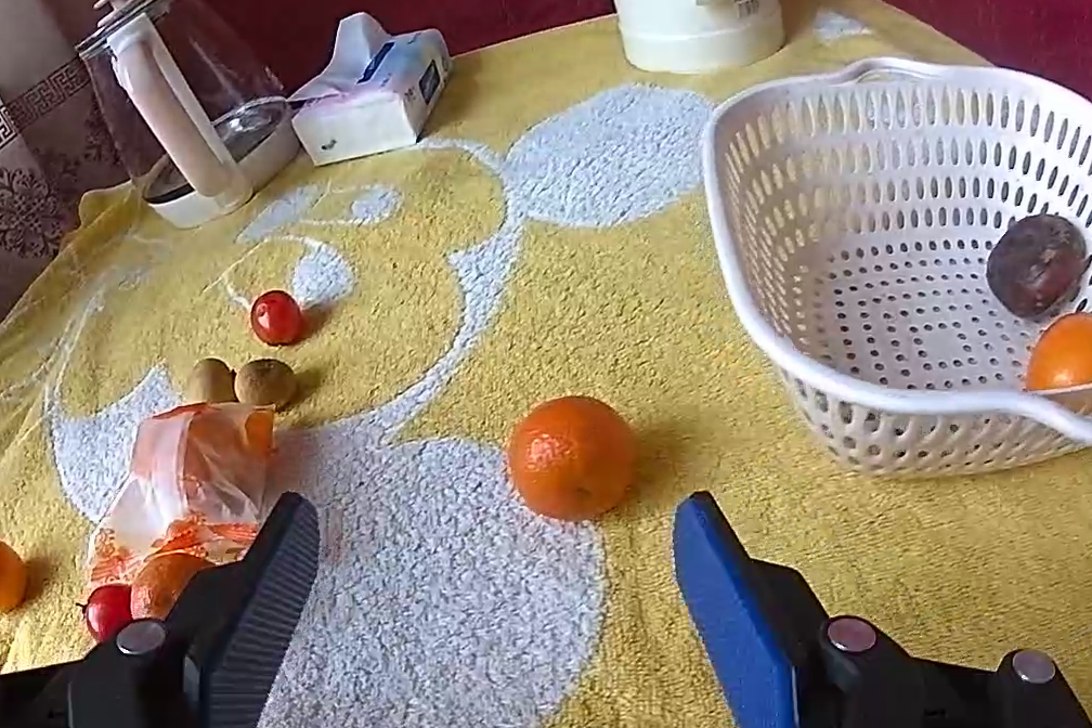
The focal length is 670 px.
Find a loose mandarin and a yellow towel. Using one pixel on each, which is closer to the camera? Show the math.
Loose mandarin: pixel (571, 458), depth ~ 19.0 cm
Yellow towel: pixel (608, 232), depth ~ 31.6 cm
Compare the depths: 19.0 < 31.6
Closer: loose mandarin
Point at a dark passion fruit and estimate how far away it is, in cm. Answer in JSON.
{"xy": [1035, 263], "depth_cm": 17.7}
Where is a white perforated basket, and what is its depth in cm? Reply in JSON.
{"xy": [856, 105], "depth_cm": 22.2}
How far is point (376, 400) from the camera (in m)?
0.284
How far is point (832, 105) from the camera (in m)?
0.223
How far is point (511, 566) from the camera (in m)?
0.204
